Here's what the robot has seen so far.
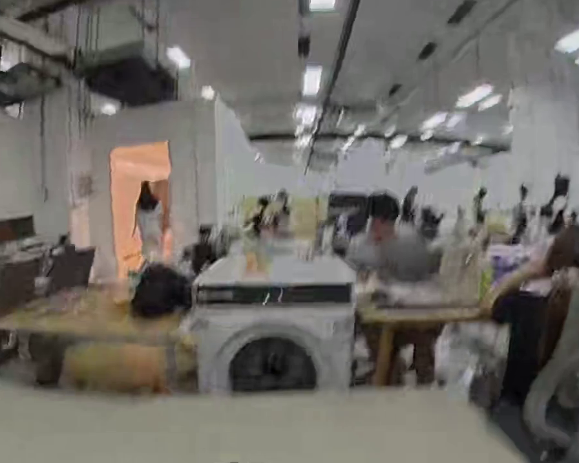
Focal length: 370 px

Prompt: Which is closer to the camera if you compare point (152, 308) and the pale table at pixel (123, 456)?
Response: The pale table at pixel (123, 456)

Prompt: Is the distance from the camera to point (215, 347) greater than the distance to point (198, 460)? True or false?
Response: True

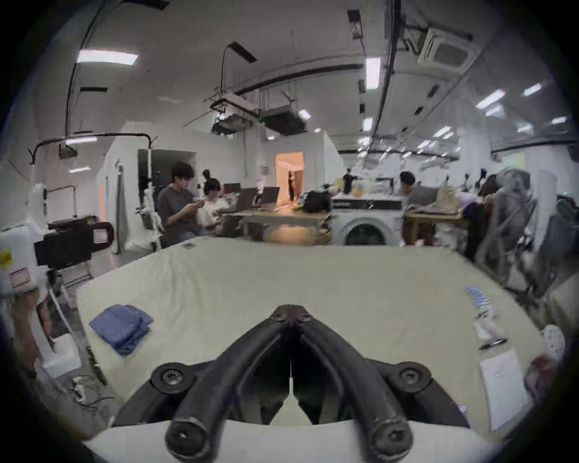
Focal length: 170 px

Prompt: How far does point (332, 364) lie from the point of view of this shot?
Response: Roughly 0.05 m

